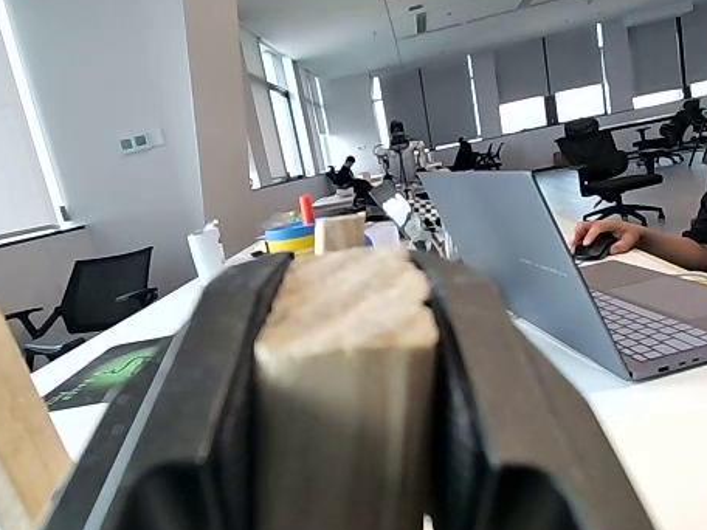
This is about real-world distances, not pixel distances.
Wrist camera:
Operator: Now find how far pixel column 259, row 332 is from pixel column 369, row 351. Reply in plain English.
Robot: Just about 0.017 metres.
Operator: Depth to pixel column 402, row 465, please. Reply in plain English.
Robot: Roughly 0.067 metres from the viewpoint.
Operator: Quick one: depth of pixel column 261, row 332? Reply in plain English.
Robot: Approximately 0.068 metres.
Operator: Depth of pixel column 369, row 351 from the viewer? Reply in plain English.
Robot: 0.063 metres from the camera.
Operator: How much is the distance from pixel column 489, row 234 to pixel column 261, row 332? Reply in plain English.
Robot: Close to 0.559 metres.
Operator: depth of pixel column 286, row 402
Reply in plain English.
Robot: Pixel column 286, row 402 sits about 0.064 metres away.
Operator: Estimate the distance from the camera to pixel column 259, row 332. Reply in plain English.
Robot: Looks like 0.068 metres.
